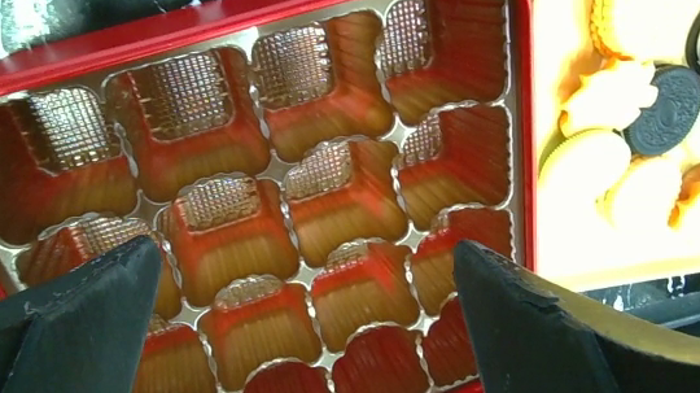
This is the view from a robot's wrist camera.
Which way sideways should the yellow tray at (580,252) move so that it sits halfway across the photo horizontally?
Left.
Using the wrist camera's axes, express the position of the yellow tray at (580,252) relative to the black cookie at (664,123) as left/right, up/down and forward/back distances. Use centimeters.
Left: 2.4 centimetres, then down: 6.9 centimetres, then forward: 3.5 centimetres.
